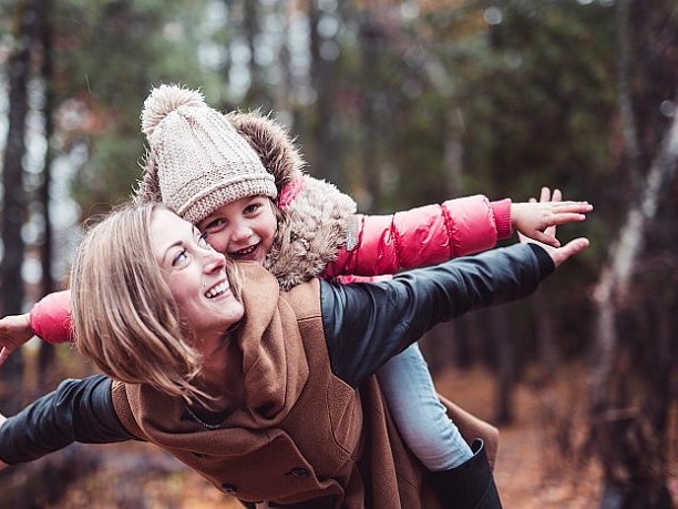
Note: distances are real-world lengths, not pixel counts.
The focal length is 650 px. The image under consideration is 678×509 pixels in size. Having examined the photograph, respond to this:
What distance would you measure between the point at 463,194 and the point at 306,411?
10.4m

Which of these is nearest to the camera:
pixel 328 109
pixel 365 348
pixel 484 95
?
pixel 365 348

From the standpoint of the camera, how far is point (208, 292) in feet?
5.97

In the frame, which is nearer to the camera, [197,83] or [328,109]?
[197,83]

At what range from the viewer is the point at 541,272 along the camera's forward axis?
2267 mm

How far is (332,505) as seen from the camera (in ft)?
7.15

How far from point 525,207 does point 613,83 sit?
7.54 m

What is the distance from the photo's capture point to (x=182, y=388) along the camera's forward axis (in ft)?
5.79

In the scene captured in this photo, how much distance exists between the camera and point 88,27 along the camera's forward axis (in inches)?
351

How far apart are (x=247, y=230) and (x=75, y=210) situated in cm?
1085

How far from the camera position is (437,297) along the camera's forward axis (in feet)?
6.87

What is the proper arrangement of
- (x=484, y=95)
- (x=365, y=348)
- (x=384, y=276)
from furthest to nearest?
(x=484, y=95) → (x=384, y=276) → (x=365, y=348)

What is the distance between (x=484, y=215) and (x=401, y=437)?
840 mm

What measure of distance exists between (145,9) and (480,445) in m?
8.39

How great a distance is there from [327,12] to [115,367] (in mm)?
15193

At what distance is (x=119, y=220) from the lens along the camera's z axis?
6.10 feet

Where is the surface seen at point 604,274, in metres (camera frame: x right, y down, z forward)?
(2.86, 0.21, 6.95)

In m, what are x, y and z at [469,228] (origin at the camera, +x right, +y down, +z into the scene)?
(0.44, -0.09, 2.17)

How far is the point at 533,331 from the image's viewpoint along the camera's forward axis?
54.1 feet

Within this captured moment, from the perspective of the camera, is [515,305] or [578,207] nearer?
[578,207]

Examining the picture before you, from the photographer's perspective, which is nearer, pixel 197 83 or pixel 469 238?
pixel 469 238

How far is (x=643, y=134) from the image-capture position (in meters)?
7.44

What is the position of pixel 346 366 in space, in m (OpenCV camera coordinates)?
(0.02, 0.33, 1.91)
